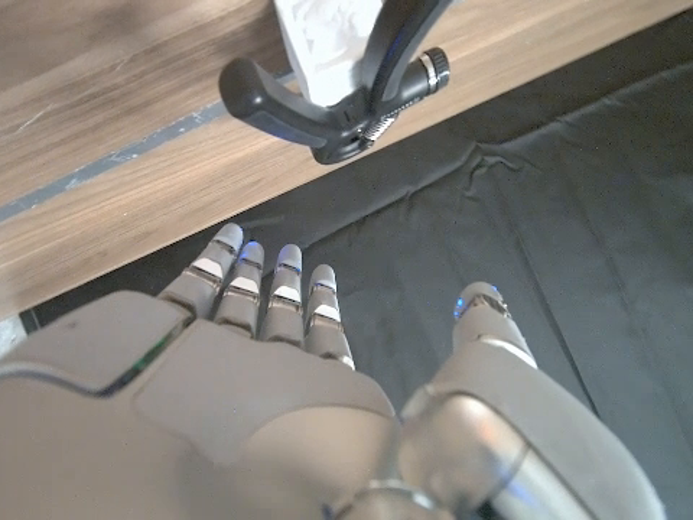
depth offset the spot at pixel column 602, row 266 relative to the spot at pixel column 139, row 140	29.0 cm
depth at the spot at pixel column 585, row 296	51.6 cm
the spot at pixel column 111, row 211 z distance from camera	30.1 cm
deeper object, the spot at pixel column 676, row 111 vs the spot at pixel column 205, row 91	the spot at pixel column 676, row 111
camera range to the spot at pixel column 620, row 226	52.4 cm
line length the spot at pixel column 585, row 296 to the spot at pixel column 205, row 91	56.2 cm
